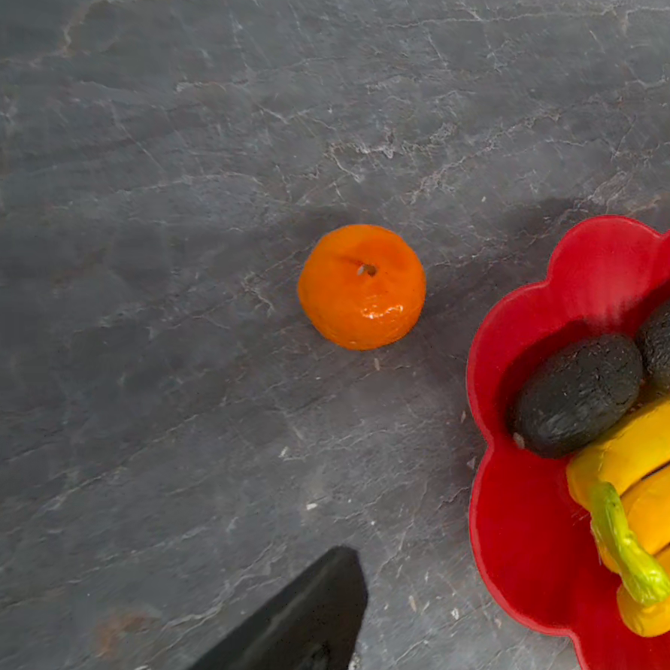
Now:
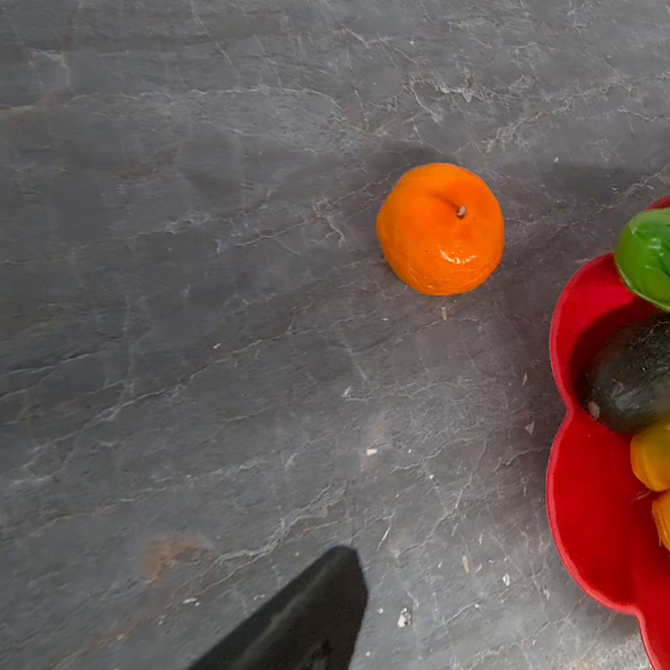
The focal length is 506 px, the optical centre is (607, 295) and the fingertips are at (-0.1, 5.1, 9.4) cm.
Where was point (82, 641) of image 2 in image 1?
out of view
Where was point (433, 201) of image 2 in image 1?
[342, 263]
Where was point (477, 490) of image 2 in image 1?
[419, 530]
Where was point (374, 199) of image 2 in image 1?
[300, 266]
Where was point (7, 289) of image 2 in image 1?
out of view
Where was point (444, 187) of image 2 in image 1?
[352, 248]
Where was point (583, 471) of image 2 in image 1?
[512, 501]
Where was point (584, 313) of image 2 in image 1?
[509, 346]
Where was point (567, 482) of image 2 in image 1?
[492, 514]
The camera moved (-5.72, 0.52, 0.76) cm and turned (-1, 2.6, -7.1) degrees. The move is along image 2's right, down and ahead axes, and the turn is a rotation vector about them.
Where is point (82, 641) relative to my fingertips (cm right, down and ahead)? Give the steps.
Same point in image 1: out of view, so can't triangulate
Depth ≈ 17.5 cm
Right of the camera ≈ -18.2 cm
Down from the camera ≈ 11.2 cm
Offset = (right, down, depth) - fingertips = (-18.2, 11.2, 17.5) - (-0.1, 5.1, 9.4) = (-18.1, 6.1, 8.1) cm
Between the fingers? no
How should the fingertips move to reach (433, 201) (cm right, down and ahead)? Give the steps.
Same point in image 1: (342, 263)
Lens distortion: small
Corrected for the turn = (342, 263) rotated by (1, -2.6, 7.1) degrees = (318, 218)
Disparity in x = 318 - 433 = -115 px
Pixels from centre = 318 - 607 = -289 px
Depth = (focal length × move right - pixels from centre × move ahead) / disparity = (506 × (-5.72) - (-289) × 0.76) / (-115) = (-2894.32 - (-219.64)) / (-115) = -2674.68 / (-115) = 23.3 cm
Right of the camera ≈ -8.0 cm
Down from the camera ≈ -4.0 cm
Offset = (right, down, depth) - fingertips = (-8.0, -4.0, 23.3) - (-0.1, 5.1, 9.4) = (-7.9, -9.1, 13.9) cm
Between the fingers? no
